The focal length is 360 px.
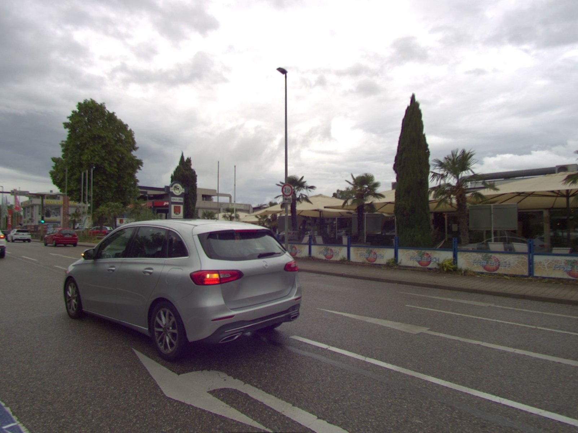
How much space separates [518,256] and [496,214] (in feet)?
9.62

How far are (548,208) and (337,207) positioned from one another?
11.1 metres

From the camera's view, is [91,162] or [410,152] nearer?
[410,152]

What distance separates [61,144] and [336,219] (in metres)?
37.8

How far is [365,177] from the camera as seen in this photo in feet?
50.5

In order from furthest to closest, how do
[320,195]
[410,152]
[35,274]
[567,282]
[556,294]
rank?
[320,195] → [410,152] → [35,274] → [567,282] → [556,294]

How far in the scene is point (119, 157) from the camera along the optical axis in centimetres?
4802

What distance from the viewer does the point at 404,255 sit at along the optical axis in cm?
1327

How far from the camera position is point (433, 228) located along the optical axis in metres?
14.6

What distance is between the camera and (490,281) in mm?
10581

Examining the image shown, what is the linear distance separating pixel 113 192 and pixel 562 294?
1876 inches

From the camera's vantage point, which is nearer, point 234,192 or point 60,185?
point 234,192

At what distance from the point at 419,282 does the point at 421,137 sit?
669 cm

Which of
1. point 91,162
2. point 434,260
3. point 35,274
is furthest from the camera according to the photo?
point 91,162

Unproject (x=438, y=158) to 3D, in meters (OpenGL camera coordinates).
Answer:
(5.50, 2.08, -13.72)

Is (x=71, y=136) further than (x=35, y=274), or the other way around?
(x=71, y=136)

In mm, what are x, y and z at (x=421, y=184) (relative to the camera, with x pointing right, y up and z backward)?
(5192, 1223, -14533)

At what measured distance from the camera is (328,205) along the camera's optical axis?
71.1 feet

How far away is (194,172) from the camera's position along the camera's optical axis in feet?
96.2

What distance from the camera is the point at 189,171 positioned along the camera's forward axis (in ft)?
95.2

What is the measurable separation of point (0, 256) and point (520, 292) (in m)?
20.0

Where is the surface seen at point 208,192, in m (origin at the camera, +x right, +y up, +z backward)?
(-17.28, 5.03, -76.80)

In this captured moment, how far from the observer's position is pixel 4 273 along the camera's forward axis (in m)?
11.0
